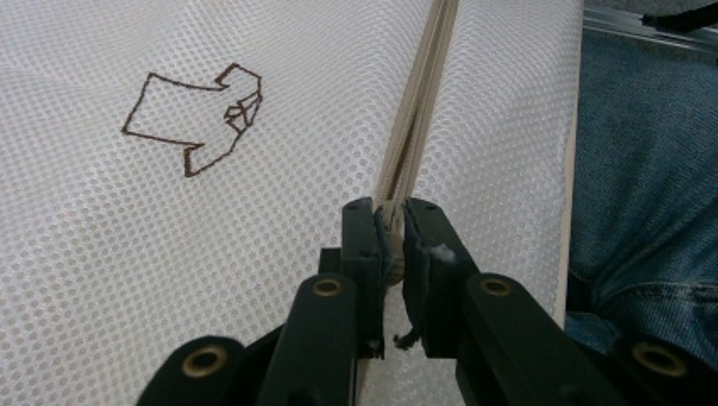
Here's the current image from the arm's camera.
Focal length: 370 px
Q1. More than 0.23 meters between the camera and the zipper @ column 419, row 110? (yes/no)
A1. no

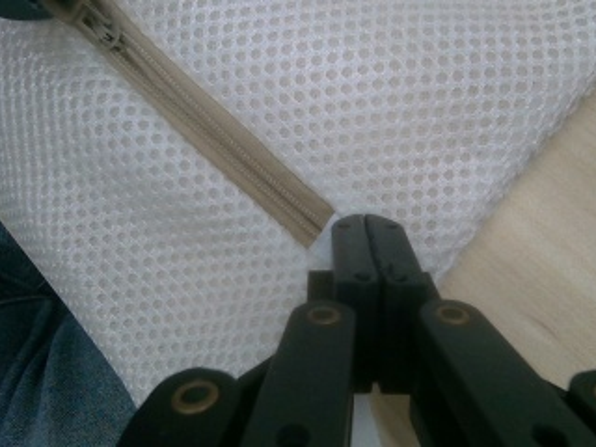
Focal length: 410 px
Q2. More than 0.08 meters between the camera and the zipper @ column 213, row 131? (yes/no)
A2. yes

